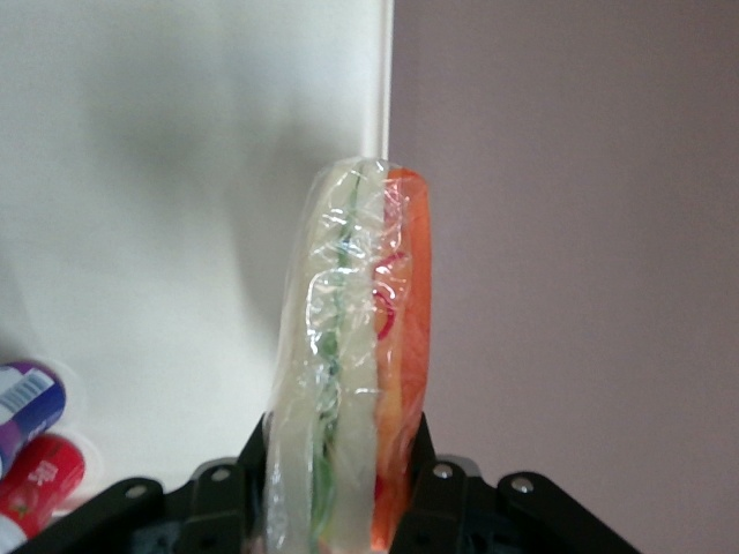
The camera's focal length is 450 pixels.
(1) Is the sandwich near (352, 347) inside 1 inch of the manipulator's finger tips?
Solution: No.
